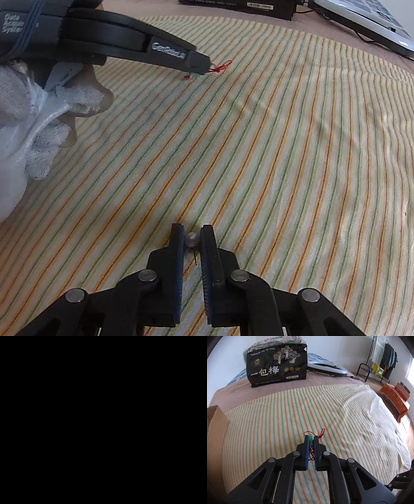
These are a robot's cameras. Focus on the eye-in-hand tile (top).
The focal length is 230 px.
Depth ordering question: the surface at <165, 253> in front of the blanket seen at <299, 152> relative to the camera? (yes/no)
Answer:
Yes
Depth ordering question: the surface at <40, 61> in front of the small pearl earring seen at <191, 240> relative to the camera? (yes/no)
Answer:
Yes
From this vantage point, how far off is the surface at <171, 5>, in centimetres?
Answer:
Approximately 38.7 cm
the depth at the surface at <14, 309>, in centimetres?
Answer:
Approximately 9.2 cm
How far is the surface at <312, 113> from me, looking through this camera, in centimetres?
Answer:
Approximately 18.0 cm
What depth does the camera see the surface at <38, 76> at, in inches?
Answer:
Approximately 2.9 in
